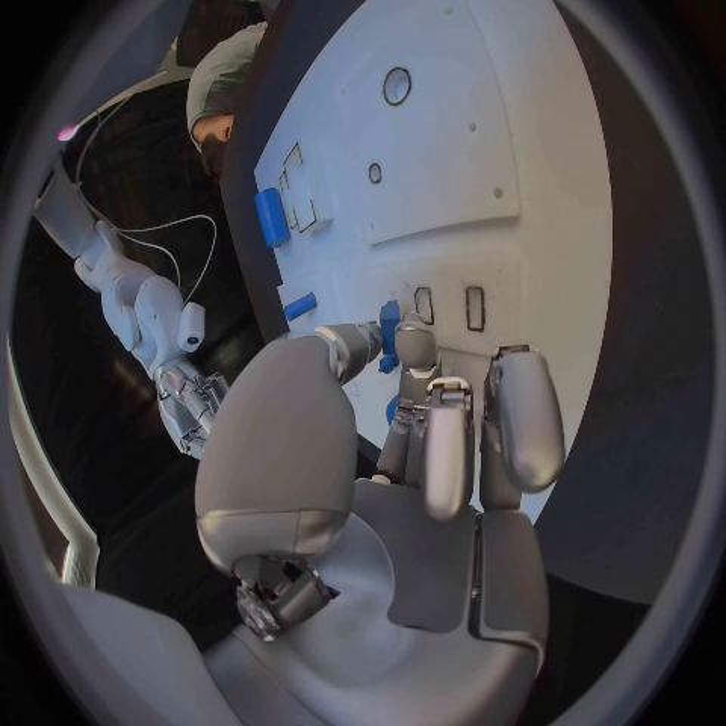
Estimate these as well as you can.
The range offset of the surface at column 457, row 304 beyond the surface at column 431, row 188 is 0.02m.
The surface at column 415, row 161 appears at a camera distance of 0.10m.
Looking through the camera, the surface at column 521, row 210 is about 0.08m away.
